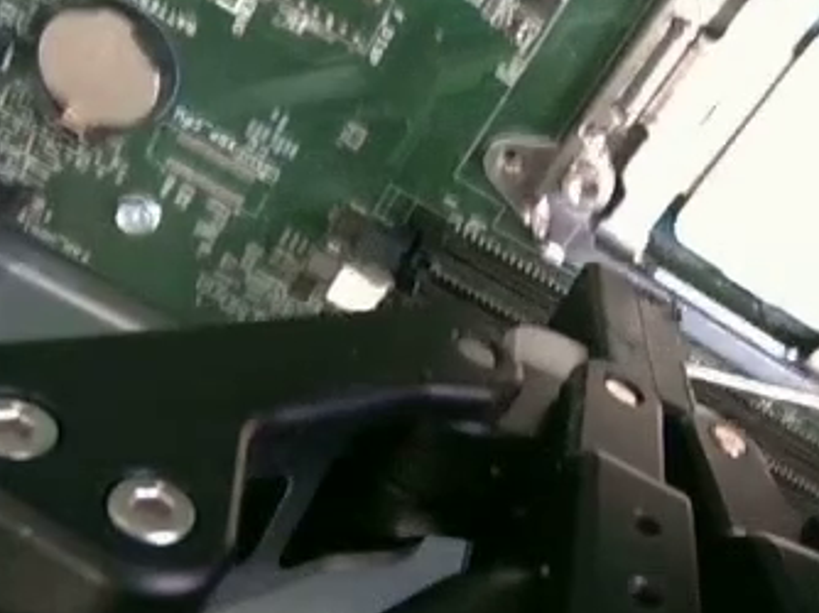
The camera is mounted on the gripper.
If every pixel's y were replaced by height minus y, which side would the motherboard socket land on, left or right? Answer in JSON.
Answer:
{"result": "right"}
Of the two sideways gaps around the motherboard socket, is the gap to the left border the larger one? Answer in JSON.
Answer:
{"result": "yes"}
